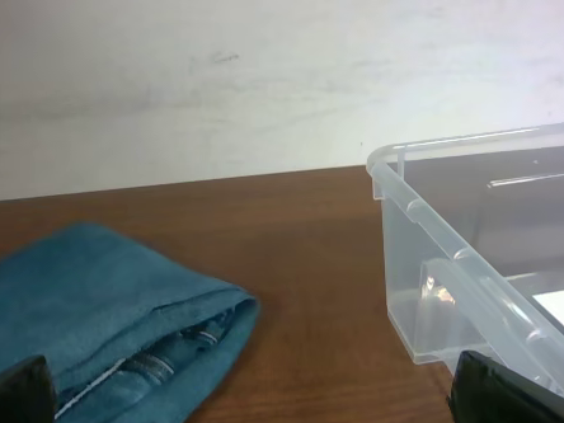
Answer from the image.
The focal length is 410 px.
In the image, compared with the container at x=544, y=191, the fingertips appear lower.
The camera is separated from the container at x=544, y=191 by 33 cm.
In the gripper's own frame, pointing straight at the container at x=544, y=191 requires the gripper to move down.
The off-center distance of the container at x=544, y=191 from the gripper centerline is 23 cm to the right.
